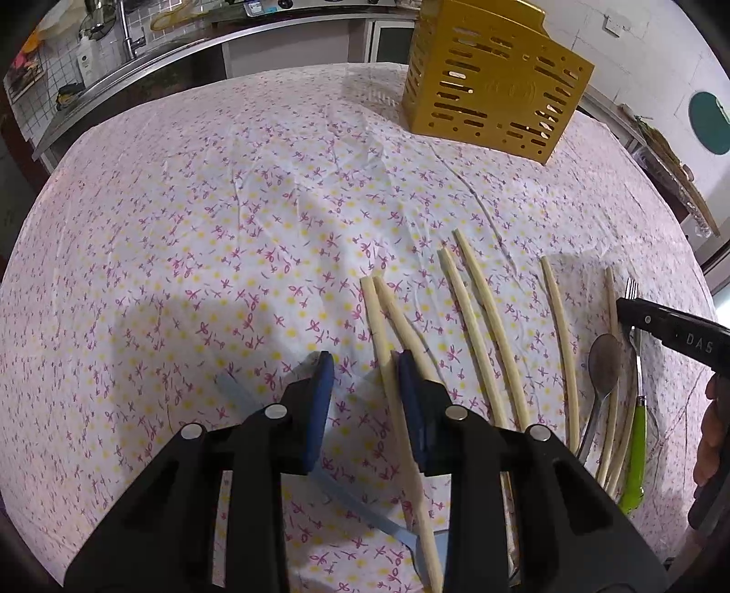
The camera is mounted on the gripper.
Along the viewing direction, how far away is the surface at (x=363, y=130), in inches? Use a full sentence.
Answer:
Relative to the camera, the surface at (x=363, y=130) sits at a depth of 8.1in.
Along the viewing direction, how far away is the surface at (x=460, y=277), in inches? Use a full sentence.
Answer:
Relative to the camera, the surface at (x=460, y=277) sits at a depth of 5.8in.
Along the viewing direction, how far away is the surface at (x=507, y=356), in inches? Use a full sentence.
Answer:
Relative to the camera, the surface at (x=507, y=356) sits at a depth of 5.1in.
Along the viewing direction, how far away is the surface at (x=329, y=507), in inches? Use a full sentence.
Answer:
Relative to the camera, the surface at (x=329, y=507) sits at a depth of 3.7in.
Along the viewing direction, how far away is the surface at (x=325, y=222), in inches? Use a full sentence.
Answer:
Relative to the camera, the surface at (x=325, y=222) sits at a depth of 6.2in.
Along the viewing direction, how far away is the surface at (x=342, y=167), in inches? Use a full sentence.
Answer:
Relative to the camera, the surface at (x=342, y=167) sits at a depth of 7.2in.
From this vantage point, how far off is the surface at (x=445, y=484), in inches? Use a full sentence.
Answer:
The surface at (x=445, y=484) is at a depth of 4.0in.
